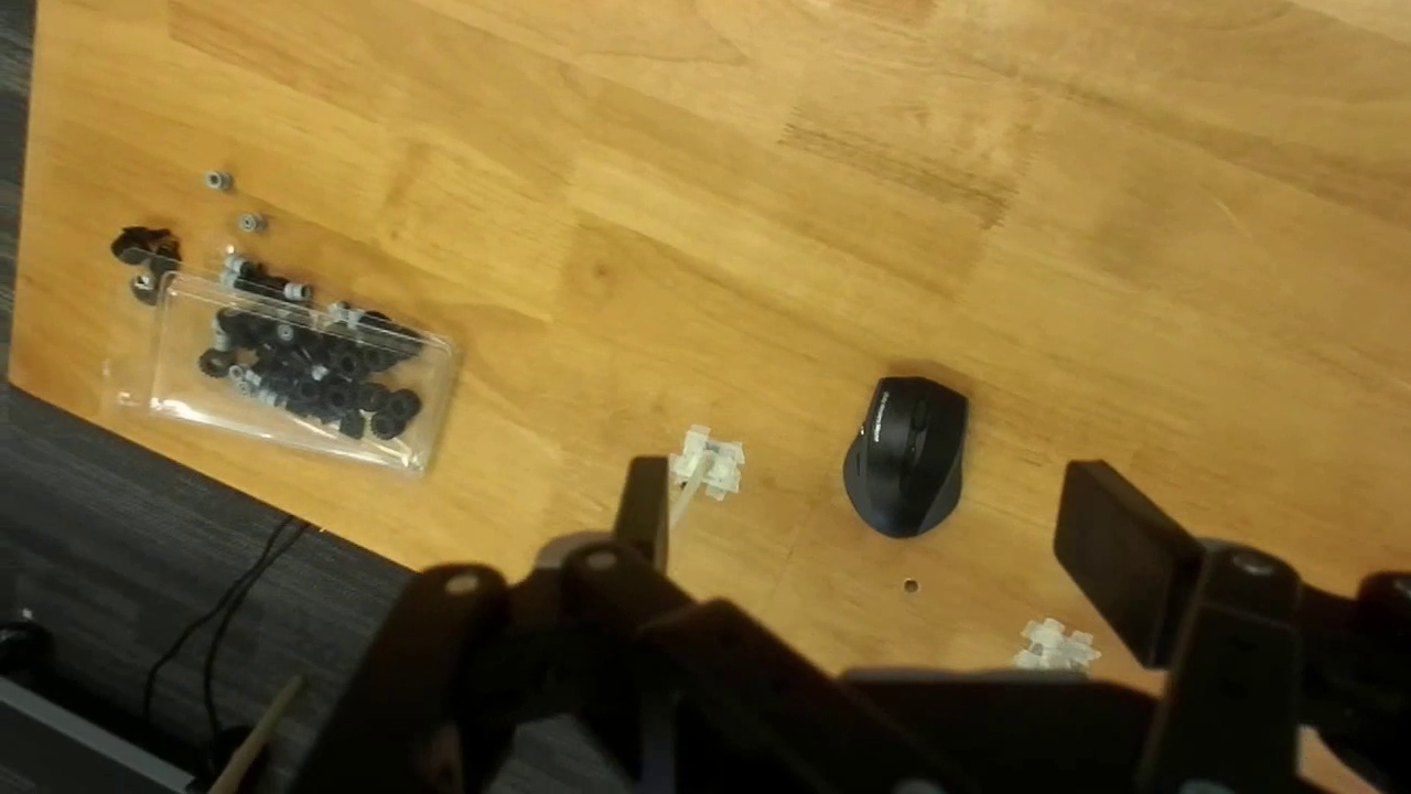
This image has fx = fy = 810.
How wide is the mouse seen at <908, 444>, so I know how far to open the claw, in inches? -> Looks like 2.6 inches.
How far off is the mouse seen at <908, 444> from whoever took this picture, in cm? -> I'd estimate 47.1 centimeters.
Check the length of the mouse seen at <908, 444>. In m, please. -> Roughly 0.100 meters at its longest.
